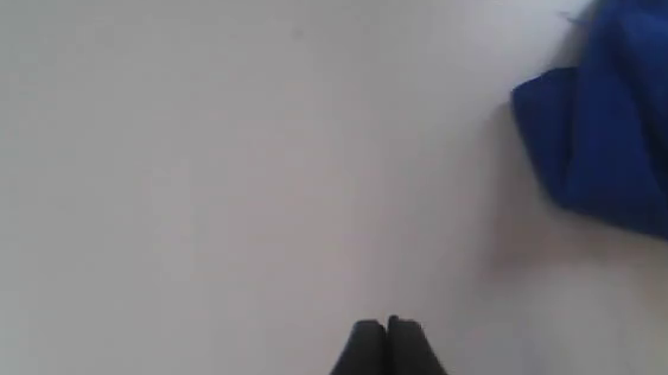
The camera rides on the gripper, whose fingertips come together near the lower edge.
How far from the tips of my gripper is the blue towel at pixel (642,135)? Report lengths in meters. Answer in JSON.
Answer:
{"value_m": 0.243}
